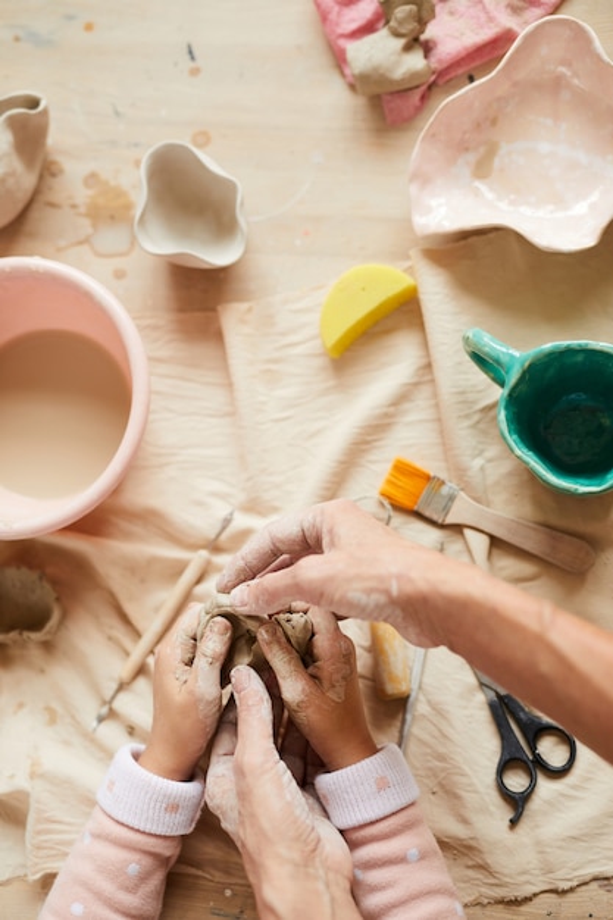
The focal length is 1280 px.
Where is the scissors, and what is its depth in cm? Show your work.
Location: (522, 750)
Endpoints: (477, 670), (522, 813)
Span in the image = sqrt((522 - 477)^2 + (813 - 670)^2) = 150 px
Real span ≈ 10.8 cm
Distance = focal length * real span / span in the image = 1280 * 10.8 / 150 = 92.2 cm
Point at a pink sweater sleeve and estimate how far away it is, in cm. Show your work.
Location: (388, 841)
Endpoints: (355, 764), (424, 919)
Span in the image = sqrt((424 - 355)^2 + (919 - 764)^2) = 170 px
Real span ≈ 11.5 cm
Distance = focal length * real span / span in the image = 1280 * 11.5 / 170 = 86.6 cm
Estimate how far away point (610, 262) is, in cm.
97.4
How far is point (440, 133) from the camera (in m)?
0.976
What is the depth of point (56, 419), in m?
0.992
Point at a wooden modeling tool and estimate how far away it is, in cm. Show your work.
Location: (162, 619)
Endpoints: (91, 728), (232, 510)
Span in the image = sqrt((232 - 91)^2 + (728 - 510)^2) = 260 px
Real span ≈ 19.6 cm
Distance = focal length * real span / span in the image = 1280 * 19.6 / 260 = 96.5 cm
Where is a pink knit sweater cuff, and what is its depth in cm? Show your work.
Location: (149, 797)
Endpoints: (105, 778), (197, 817)
Span in the image = sqrt((197 - 105)^2 + (817 - 778)^2) = 100 px
Real span ≈ 7.0 cm
Distance = focal length * real span / span in the image = 1280 * 7.0 / 100 = 89.6 cm
